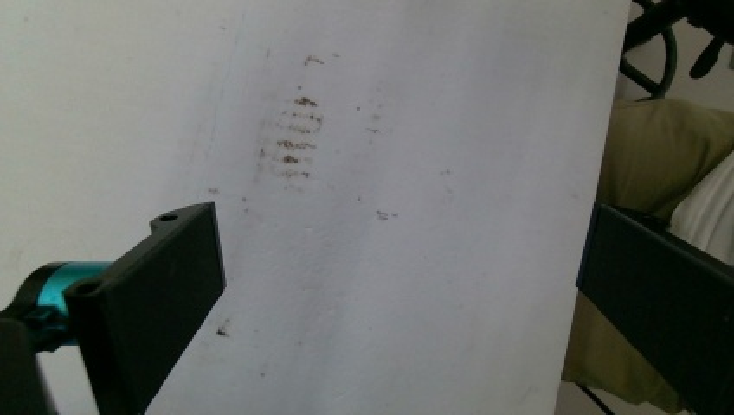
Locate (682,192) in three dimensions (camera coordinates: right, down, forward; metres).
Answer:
(0.343, -0.016, 0.404)

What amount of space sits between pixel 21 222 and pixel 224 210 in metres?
0.14

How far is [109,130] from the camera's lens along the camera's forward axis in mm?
271

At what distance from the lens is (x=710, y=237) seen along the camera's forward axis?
1.194 feet

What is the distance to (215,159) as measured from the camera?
0.902ft

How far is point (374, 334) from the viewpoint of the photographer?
27.6 cm

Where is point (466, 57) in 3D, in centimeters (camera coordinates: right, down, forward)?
(7.8, -11.7, 29.2)

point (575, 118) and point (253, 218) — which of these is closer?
point (253, 218)

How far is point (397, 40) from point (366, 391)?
0.27m

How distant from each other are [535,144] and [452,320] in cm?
15.1

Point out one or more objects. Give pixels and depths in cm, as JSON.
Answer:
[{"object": "smudges", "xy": [295, 137], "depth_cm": 28.0}]

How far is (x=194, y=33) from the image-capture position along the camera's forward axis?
0.913 ft

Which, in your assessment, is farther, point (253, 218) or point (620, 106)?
point (620, 106)

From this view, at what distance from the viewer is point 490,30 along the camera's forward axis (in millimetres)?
295

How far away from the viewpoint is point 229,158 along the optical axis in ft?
0.91

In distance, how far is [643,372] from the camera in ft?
1.28

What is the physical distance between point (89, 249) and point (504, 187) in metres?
0.31
